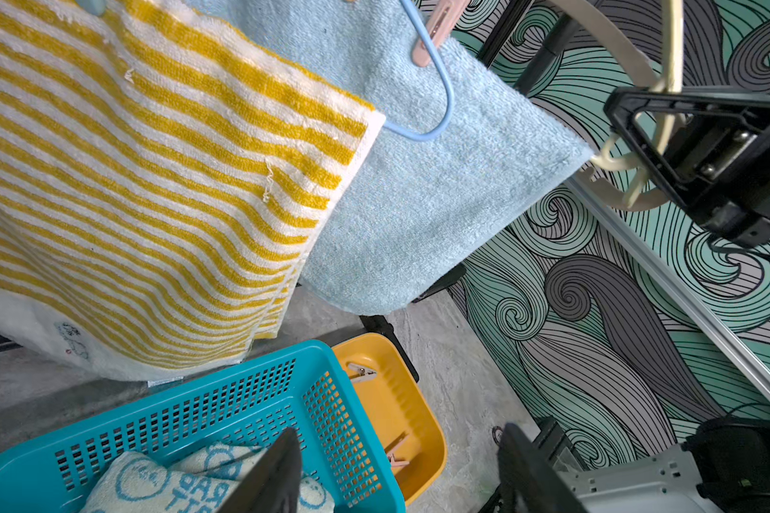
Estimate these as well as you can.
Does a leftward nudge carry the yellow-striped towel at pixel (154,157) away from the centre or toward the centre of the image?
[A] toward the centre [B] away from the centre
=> [B]
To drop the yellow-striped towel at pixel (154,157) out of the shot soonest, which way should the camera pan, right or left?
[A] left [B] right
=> [B]
